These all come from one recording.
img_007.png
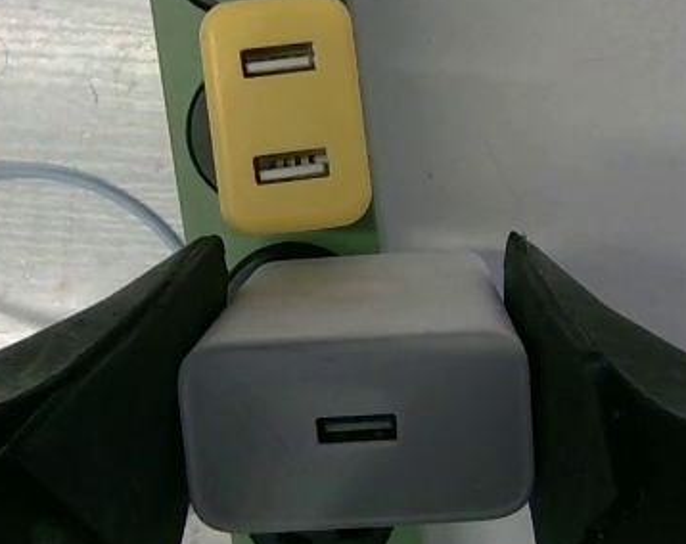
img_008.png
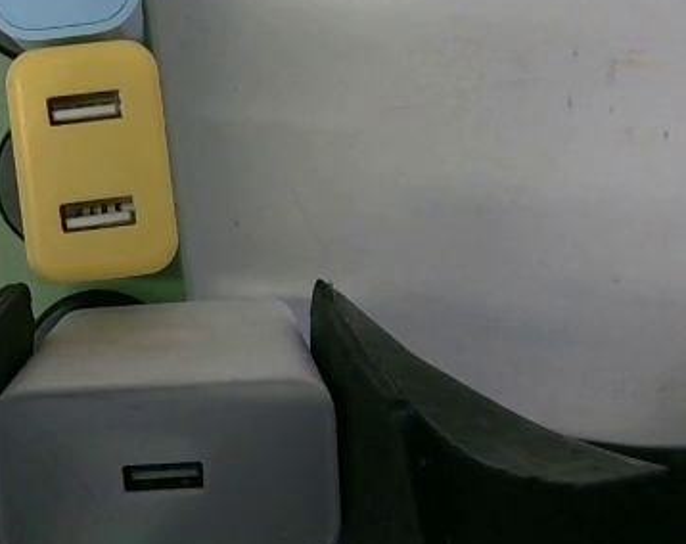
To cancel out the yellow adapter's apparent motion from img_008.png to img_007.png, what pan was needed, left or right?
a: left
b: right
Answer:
b
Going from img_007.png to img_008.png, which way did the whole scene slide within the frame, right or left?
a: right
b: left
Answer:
b
